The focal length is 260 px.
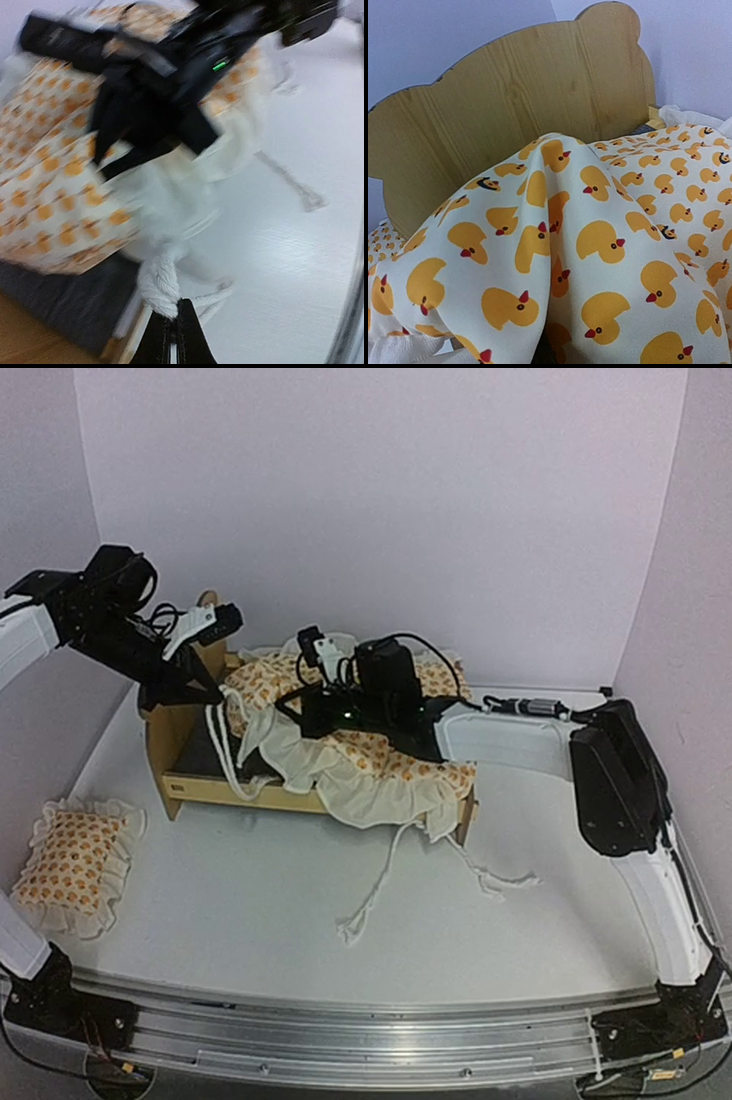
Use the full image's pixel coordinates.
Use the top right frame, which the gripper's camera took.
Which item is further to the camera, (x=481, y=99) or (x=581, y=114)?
(x=581, y=114)

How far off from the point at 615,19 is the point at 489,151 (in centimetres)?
22.0

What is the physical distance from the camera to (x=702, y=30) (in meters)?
0.264

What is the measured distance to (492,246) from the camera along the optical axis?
8.5cm

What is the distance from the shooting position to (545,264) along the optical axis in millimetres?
80

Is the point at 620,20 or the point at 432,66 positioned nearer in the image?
the point at 620,20

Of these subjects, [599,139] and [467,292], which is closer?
[467,292]

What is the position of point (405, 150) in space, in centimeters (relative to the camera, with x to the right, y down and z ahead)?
(-13.4, -3.0, 21.7)

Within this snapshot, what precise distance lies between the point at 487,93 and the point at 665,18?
0.278 metres

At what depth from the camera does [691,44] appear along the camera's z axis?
0.294m

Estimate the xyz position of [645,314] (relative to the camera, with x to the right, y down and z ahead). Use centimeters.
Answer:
(3.0, 4.0, 7.0)

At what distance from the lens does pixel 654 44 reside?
0.345 m

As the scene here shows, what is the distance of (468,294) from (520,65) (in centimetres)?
22.8

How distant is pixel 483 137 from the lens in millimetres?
257

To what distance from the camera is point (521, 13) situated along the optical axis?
0.444 m

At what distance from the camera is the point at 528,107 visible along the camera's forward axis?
27.0 cm

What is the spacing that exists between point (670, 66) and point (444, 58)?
382 mm
